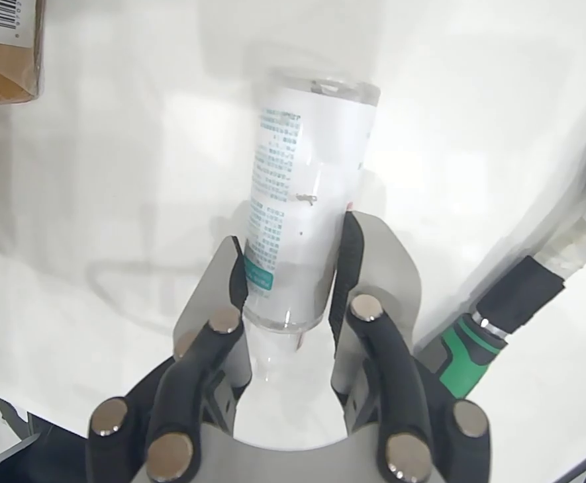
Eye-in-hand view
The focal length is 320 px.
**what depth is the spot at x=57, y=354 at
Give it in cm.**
About 20.6 cm

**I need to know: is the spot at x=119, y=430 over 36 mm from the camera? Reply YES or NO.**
YES

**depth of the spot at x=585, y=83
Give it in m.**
About 0.107 m

